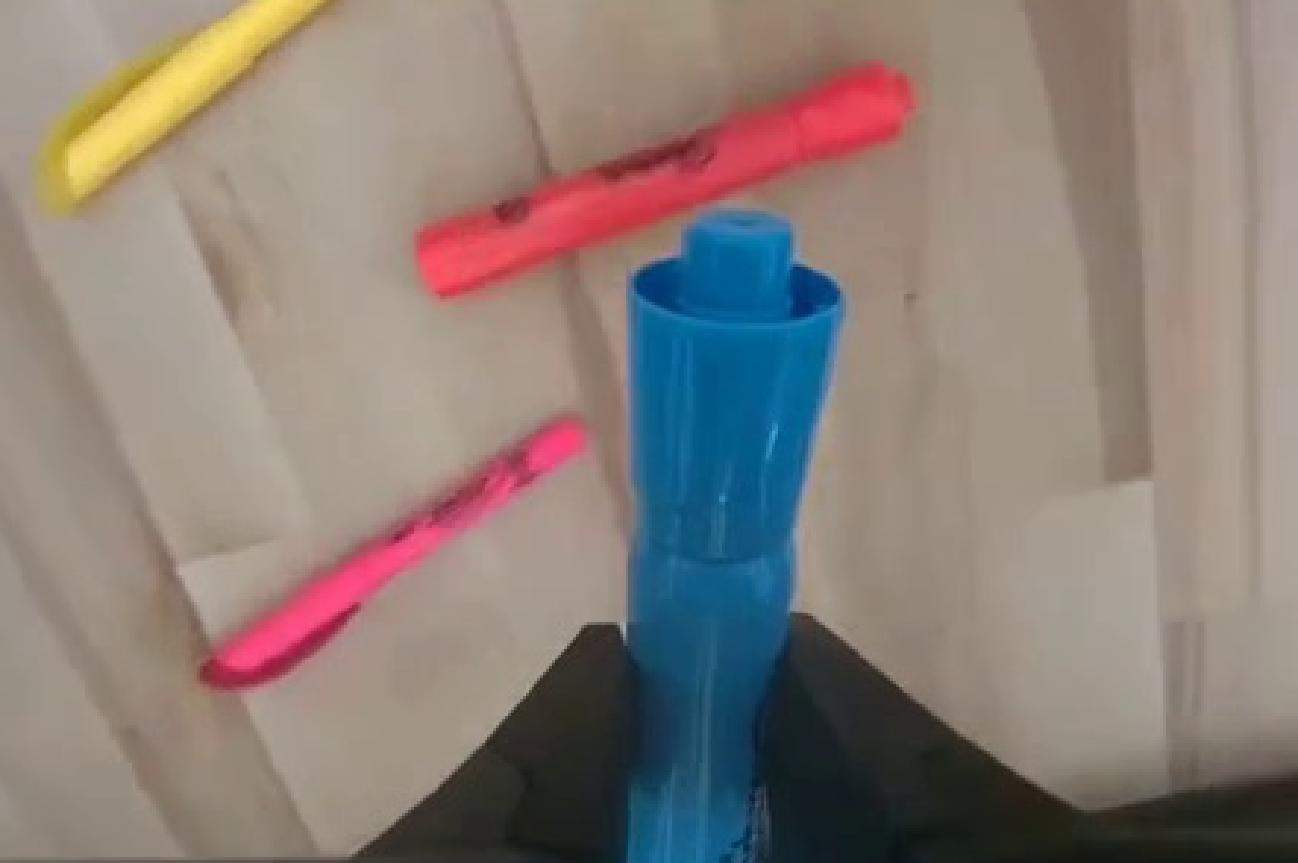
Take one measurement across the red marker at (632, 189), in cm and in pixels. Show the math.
Physical size ≈ 12.0 cm
Opposite edges: (422, 265), (911, 89)
Apparent size = √((911 - 422)² + (265 - 89)²) = 520 px
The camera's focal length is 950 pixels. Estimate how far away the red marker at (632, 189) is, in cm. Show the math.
Distance from the camera = focal length × physical size / apparent size = 950 × 12.0 / 520 = 21.9 cm
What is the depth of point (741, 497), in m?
0.08
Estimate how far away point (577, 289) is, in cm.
24.6
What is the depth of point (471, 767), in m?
0.07
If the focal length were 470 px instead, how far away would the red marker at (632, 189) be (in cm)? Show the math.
Distance from the camera = focal length × physical size / apparent size = 470 × 12.0 / 520 = 10.8 cm
